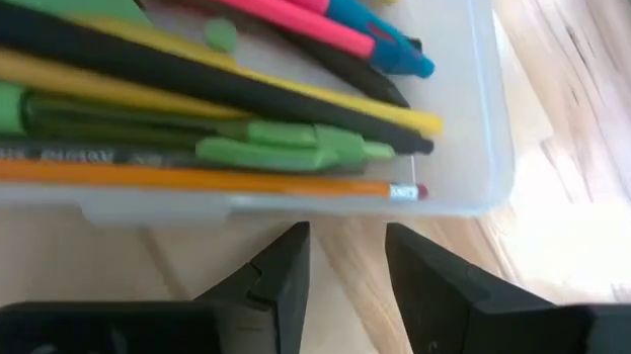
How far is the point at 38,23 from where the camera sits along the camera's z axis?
0.233 ft

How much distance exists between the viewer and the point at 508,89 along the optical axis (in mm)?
189

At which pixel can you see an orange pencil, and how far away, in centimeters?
[195, 178], 9.3 centimeters

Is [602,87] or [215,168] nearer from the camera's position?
[215,168]

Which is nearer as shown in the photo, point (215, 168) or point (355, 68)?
point (215, 168)

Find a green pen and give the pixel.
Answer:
(287, 146)

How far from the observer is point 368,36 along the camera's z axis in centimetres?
12.1

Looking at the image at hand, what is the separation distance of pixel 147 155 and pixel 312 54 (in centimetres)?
7.0

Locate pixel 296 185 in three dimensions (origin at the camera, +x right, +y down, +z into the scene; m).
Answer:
(-0.006, 0.003, 0.106)

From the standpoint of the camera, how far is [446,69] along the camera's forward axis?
16.4 cm

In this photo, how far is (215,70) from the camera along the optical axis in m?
0.09

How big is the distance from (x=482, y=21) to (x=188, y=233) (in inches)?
7.59

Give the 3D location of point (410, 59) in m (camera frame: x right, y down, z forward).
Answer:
(0.037, -0.046, 0.128)

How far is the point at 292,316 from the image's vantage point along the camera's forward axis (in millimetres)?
74

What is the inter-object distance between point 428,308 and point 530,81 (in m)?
0.19

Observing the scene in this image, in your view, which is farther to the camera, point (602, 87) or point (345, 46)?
point (602, 87)

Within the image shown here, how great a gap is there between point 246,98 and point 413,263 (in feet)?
0.20

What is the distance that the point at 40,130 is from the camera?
0.08 metres

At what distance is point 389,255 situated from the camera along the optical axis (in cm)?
10.1
